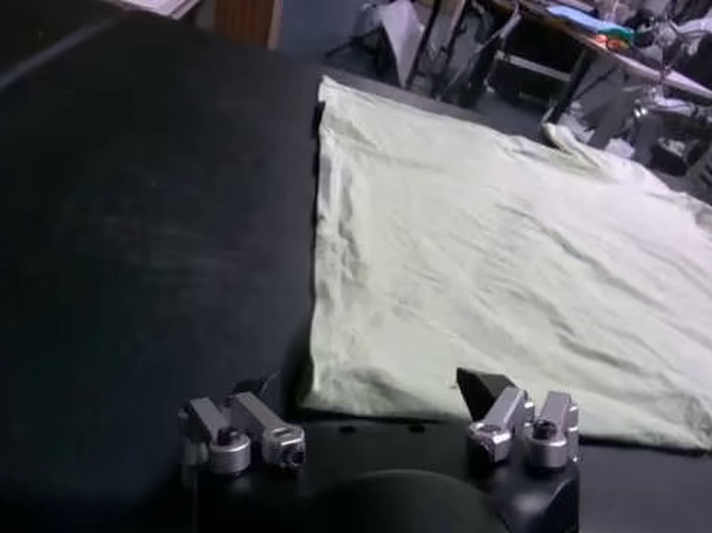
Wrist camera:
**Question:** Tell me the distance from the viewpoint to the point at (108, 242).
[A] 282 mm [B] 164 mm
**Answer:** [A]

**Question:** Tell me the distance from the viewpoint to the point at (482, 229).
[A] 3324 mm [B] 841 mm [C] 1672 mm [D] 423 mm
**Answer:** [D]

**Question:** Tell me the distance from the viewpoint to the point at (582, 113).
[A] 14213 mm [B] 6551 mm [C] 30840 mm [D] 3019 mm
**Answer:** [D]

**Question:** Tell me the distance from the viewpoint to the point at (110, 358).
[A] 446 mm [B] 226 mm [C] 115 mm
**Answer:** [B]

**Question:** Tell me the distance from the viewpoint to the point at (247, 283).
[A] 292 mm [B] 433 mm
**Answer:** [A]

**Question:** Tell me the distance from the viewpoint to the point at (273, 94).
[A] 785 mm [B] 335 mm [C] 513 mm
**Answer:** [C]

